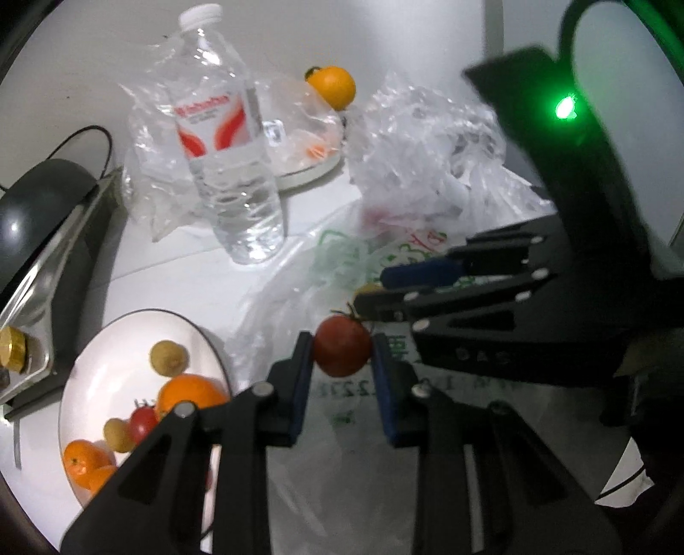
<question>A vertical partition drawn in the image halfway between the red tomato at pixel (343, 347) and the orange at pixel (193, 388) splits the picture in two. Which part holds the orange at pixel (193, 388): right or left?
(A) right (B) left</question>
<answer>B</answer>
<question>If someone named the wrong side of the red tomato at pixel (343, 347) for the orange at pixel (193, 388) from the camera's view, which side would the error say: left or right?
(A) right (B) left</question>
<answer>A</answer>
